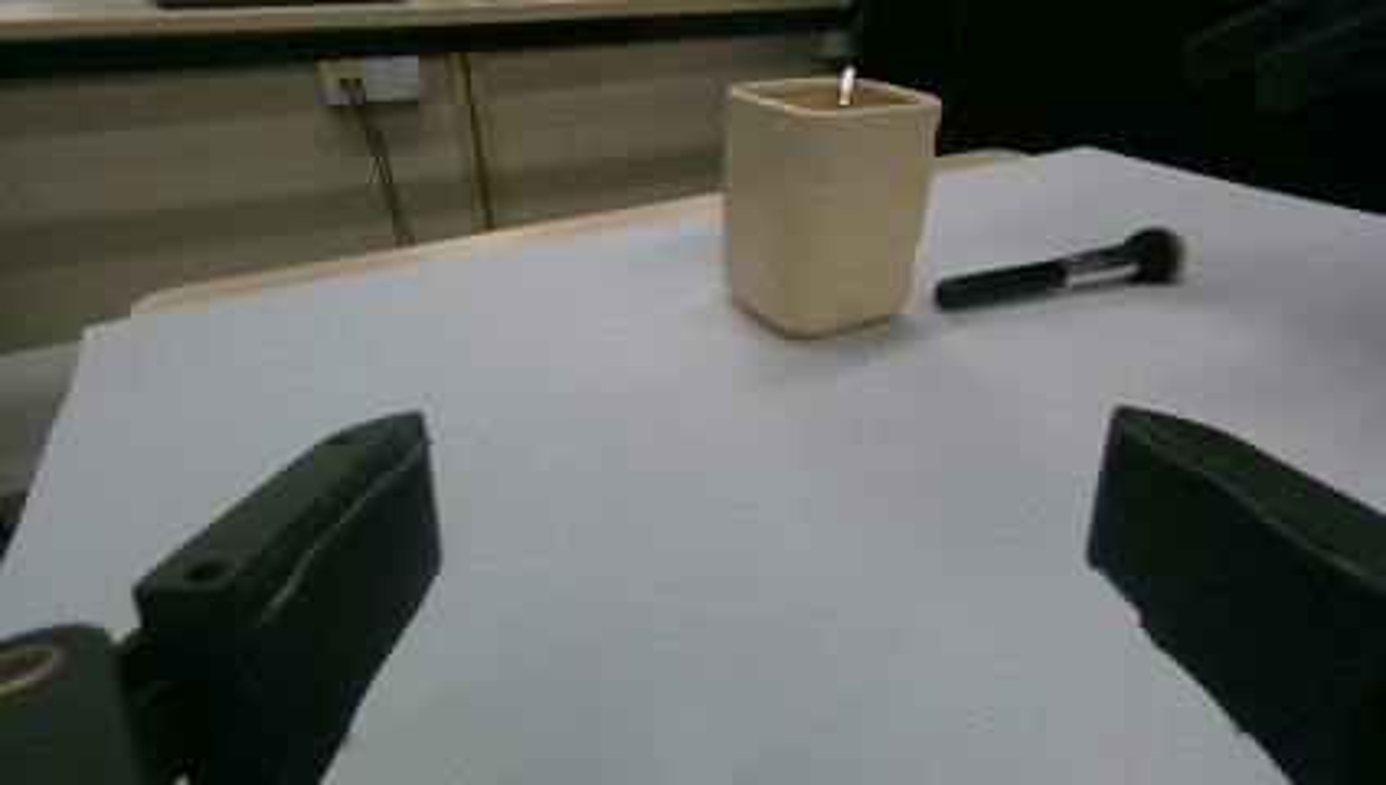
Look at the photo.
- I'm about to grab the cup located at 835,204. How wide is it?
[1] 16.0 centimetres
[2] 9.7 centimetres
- 2
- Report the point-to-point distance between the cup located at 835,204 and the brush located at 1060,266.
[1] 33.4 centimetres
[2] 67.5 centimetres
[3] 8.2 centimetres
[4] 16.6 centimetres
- 4
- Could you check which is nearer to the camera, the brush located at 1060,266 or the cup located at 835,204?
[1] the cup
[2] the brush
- 1
